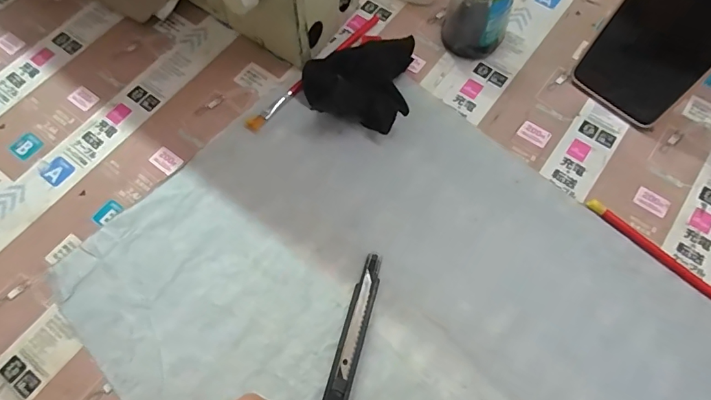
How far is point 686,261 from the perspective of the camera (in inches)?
12.09

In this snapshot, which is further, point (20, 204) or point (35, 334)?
point (20, 204)

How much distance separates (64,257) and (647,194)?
1.381ft

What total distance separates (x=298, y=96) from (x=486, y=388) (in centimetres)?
25.2

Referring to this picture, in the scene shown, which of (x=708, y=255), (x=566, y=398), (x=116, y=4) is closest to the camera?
(x=566, y=398)

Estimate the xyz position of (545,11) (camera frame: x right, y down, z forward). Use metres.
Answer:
(0.171, -0.170, 0.400)

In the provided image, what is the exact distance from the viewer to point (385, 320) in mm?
292

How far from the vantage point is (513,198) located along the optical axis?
1.057 ft

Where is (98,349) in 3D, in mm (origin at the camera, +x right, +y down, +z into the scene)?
(-164, 96, 284)

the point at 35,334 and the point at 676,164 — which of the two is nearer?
the point at 35,334

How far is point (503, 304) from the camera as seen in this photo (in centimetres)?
29.4

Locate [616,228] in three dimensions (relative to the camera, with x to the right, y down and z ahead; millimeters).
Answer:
(186, 20, 316)

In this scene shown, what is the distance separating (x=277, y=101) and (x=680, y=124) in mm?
320

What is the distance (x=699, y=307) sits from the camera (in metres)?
0.29

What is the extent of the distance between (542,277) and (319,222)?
0.16 meters

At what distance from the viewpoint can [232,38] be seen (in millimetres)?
388

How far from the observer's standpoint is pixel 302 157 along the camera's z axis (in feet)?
1.12

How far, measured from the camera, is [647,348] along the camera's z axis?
0.28 meters

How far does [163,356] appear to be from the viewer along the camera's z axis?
0.925ft

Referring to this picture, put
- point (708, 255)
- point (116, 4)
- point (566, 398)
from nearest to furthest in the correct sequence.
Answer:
point (566, 398) → point (708, 255) → point (116, 4)

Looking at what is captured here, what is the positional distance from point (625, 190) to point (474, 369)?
177 mm

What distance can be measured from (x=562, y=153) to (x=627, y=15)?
16.2cm

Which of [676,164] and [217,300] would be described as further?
[676,164]
